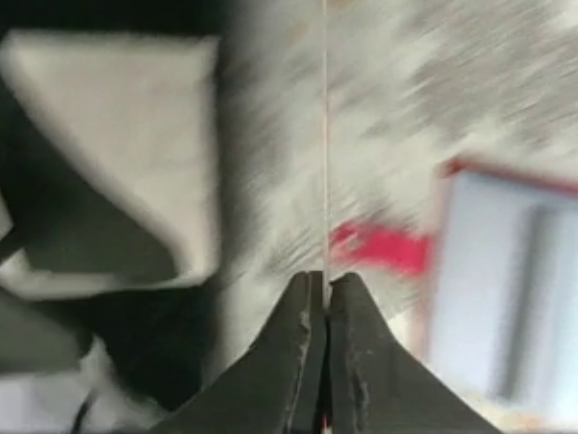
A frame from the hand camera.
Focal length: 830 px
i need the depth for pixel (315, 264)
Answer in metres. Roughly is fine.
It's 0.47 metres away.
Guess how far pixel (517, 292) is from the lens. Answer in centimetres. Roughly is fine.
Depth: 36 centimetres.
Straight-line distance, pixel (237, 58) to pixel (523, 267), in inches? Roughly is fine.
Approximately 10 inches.
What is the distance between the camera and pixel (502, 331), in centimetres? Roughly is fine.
It's 36 centimetres away.
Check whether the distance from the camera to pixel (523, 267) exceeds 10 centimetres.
yep
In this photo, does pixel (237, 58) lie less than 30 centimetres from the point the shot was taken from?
nope
